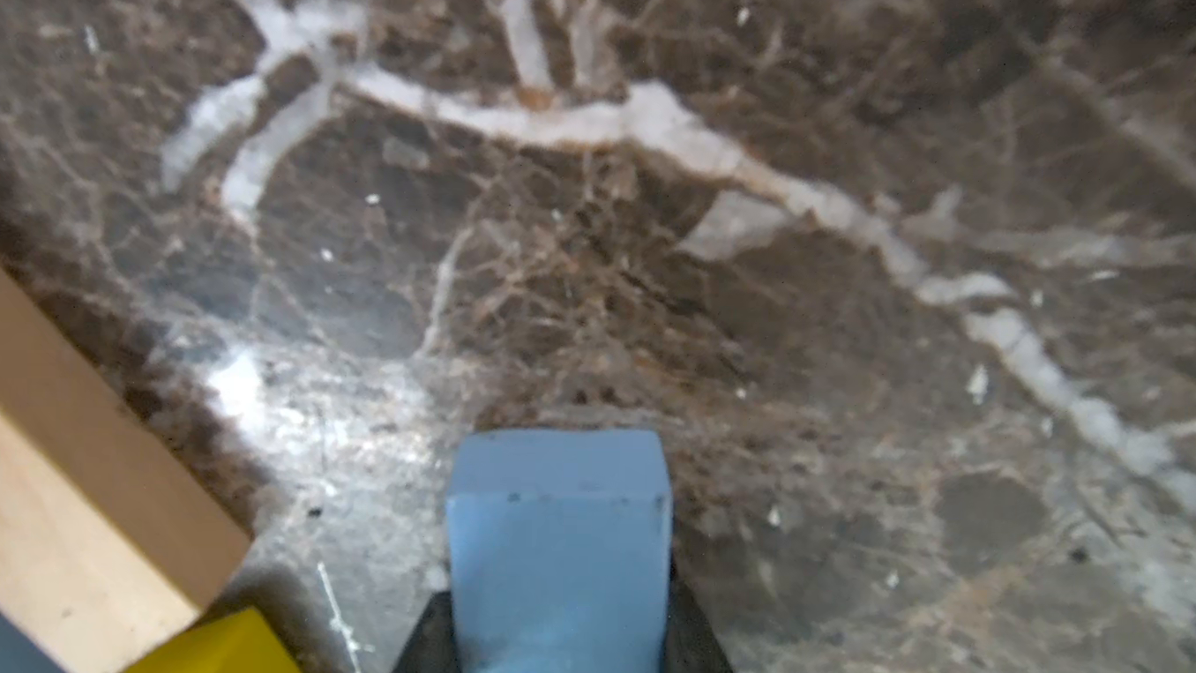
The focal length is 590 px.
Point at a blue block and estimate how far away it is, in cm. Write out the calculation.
Location: (555, 501)
Edges: (455, 623), (664, 623)
Apparent size = 664 − 455 = 209 px
Real size ≈ 2.8 cm
Depth = focal length × real size ÷ apparent size = 590 × 2.8 ÷ 209 = 7.9 cm
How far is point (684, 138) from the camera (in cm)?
7.6
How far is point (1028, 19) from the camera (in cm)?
7.0
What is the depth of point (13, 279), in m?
0.085
